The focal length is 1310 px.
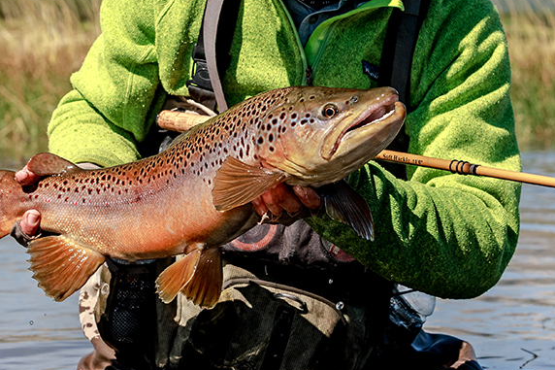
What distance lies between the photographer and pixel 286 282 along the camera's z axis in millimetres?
3755

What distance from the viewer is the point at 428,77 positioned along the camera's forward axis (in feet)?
12.4

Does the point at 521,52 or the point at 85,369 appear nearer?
the point at 85,369

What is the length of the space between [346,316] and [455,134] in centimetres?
60

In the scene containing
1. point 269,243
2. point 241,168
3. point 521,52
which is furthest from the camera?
point 521,52

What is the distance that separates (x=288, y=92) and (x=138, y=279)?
3.32ft

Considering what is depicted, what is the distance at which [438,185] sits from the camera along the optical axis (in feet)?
12.2

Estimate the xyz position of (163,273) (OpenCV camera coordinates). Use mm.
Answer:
(-272, 211, 3131)

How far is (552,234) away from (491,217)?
15.0 feet

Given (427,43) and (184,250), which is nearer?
(184,250)

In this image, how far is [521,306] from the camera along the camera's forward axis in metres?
5.96

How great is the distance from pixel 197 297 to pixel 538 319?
2.87m

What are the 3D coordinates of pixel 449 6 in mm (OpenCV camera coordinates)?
(501, -520, 3795)

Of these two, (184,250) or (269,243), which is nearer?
(184,250)

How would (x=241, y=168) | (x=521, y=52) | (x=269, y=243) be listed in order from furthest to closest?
(x=521, y=52), (x=269, y=243), (x=241, y=168)

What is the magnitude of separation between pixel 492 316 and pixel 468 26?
7.36 ft

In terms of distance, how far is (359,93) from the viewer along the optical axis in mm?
2751

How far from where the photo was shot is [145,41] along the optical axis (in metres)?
3.93

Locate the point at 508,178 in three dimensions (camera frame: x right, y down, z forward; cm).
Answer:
(60, -2, 339)

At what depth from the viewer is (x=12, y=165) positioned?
1026cm

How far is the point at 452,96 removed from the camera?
374cm

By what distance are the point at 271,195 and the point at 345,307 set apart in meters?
0.91

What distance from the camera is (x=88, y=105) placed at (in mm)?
3989
